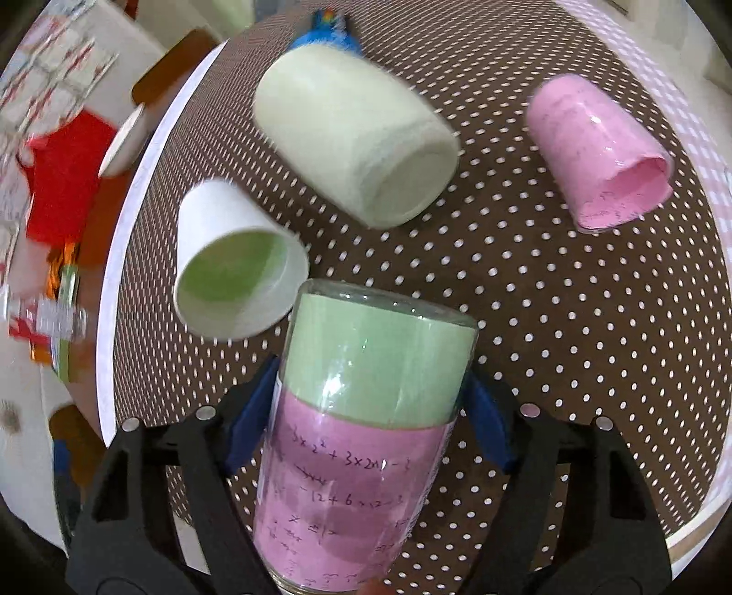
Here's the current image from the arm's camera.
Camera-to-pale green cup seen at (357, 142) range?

10.1 centimeters

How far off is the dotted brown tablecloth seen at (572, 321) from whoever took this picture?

11.2 centimeters

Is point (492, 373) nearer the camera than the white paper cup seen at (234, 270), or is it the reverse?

point (492, 373)

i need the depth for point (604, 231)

11.3 centimeters

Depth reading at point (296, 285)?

15.7 centimeters

